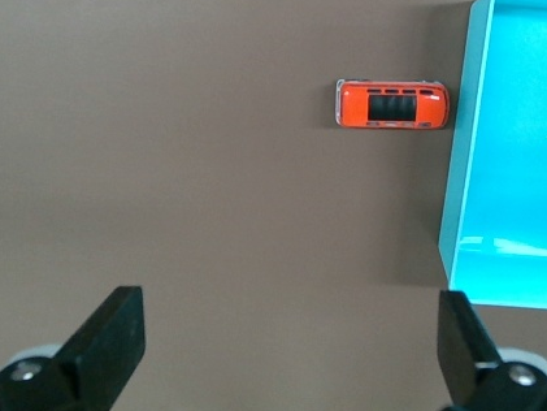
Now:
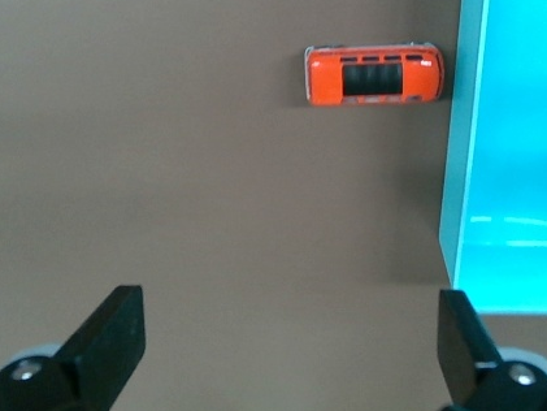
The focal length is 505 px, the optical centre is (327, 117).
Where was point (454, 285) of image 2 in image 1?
[451, 285]
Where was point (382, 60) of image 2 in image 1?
[401, 93]
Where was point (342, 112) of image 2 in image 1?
[365, 133]
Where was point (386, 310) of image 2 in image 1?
[390, 308]
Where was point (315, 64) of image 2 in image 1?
[346, 93]
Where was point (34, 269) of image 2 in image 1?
[90, 255]
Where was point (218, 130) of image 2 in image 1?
[260, 144]
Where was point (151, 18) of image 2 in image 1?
[213, 49]
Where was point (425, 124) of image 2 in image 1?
[431, 148]
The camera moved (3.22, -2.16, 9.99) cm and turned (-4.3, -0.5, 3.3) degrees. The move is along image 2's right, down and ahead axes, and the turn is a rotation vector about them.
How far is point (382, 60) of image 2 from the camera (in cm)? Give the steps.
Match in image 1: (401, 93)
Lens distortion: small
Corrected for the turn = (401, 93) rotated by (4.3, 0.5, -3.3) degrees = (403, 50)
Shift in x = 403 − 382 = 21 px
Pixels from centre = 403 − 327 = 76 px
Depth = (focal length × move right − pixels from centre × move ahead) ÷ shift = (505 × 3.22 − 76 × 9.99) ÷ 21 = (1626.1 − 759.24) ÷ 21 = 866.86 ÷ 21 = 41.3 cm
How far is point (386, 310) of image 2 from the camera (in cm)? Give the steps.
Match in image 1: (390, 308)
Lens distortion: small
Corrected for the turn = (390, 308) rotated by (4.3, 0.5, -3.3) degrees = (402, 262)
Shift in y = 262 − 310 = -48 px
Pixels from centre = 262 − 117 = 145 px
Depth = (focal length × move down − pixels from centre × move ahead) ÷ shift = (505 × (-2.16) − 145 × 9.99) ÷ (-48) = (-1090.8 − 1448.55) ÷ (-48) = -2539.35 ÷ (-48) = 52.9 cm
